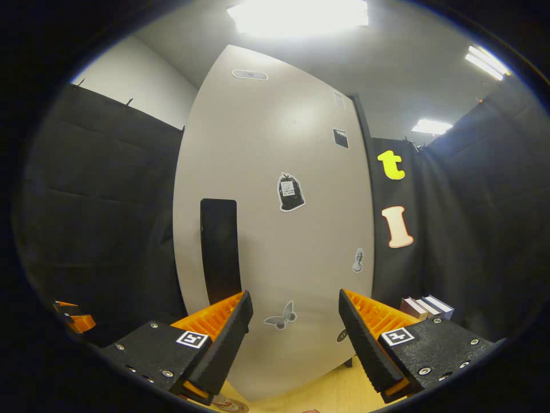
Q: Distance from camera to the surface at [411, 105]: does it exceed 30 inches?
A: Yes
Q: between the surface at [407, 167] and the surface at [423, 96] which is further from camera
A: The surface at [423, 96]
Q: is the surface at [377, 194] closer than 30 inches to the camera
A: Yes
Q: how far away is the surface at [367, 154] from the camera in this shot
A: Approx. 13.5 inches
